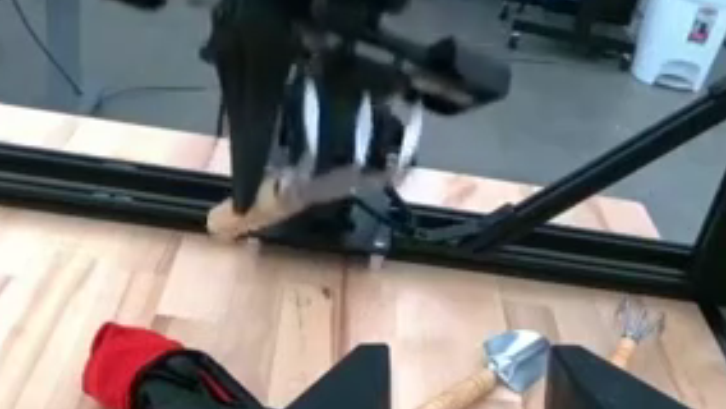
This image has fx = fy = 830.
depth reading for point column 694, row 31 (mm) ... 3926
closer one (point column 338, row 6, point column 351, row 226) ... point column 338, row 6
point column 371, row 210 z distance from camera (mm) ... 734
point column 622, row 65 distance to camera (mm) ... 4187
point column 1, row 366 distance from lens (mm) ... 551
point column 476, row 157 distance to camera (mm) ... 2967
